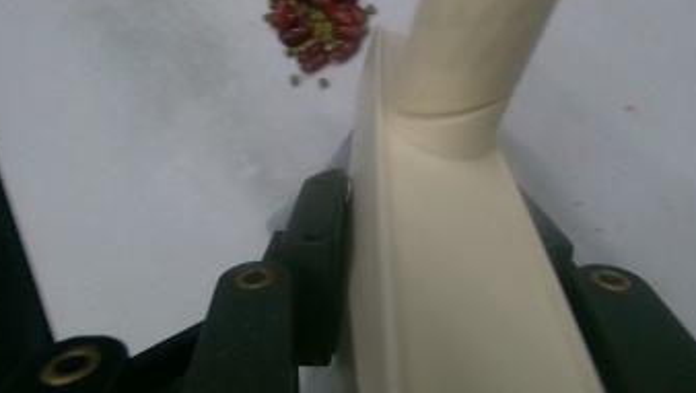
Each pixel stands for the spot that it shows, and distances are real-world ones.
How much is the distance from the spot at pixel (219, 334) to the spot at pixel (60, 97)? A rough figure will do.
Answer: 0.24 metres
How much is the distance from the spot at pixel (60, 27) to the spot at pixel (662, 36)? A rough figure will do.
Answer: 0.32 metres
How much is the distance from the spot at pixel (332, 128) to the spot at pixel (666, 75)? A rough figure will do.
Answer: 0.14 metres
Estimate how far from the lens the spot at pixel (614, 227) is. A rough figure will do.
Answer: 0.15 metres
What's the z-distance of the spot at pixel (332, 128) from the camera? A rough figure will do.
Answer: 0.20 metres
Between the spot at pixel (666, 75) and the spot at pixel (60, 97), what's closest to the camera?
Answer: The spot at pixel (666, 75)
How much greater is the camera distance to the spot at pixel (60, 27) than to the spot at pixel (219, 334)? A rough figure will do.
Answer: 0.21 metres
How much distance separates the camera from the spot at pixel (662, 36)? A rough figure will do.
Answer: 0.18 metres
